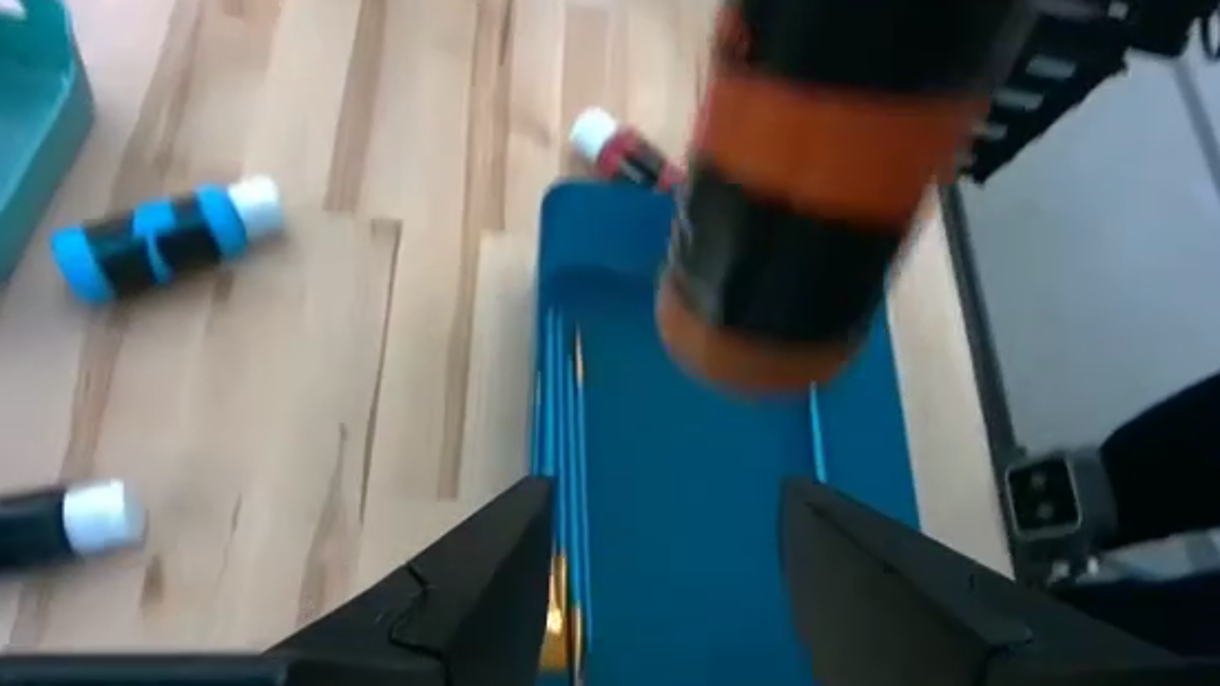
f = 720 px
the blue bottle grasp width ... 1.5 in.
